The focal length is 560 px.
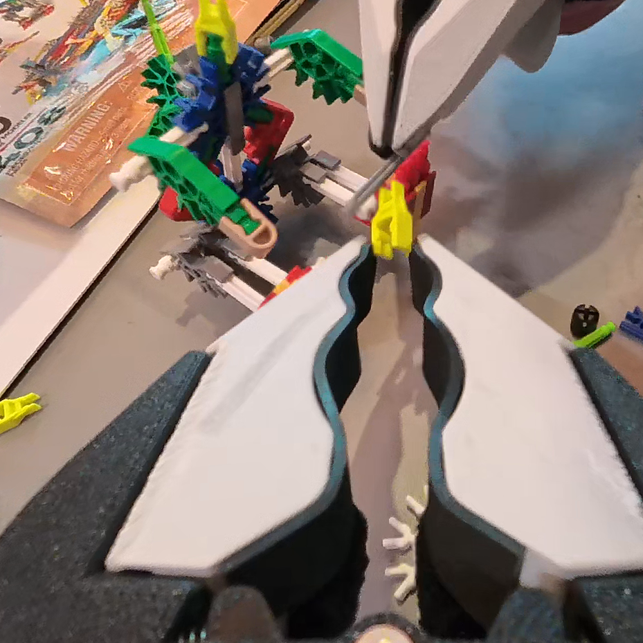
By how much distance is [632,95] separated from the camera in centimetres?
23.4

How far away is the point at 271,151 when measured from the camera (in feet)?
0.712

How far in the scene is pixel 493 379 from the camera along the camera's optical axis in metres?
0.086

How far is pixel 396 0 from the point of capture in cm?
13.9

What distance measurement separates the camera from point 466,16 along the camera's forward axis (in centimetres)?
12.9

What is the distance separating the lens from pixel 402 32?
0.139 metres

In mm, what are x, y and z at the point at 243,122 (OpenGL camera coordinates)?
(-24, 66, -186)

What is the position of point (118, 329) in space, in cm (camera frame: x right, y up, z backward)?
(-7.9, -0.2, -23.9)

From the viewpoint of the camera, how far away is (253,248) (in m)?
0.158

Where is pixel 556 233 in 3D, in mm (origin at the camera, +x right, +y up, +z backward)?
(94, 35, -208)

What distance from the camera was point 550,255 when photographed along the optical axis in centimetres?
20.4

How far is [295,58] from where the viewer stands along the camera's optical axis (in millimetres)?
187
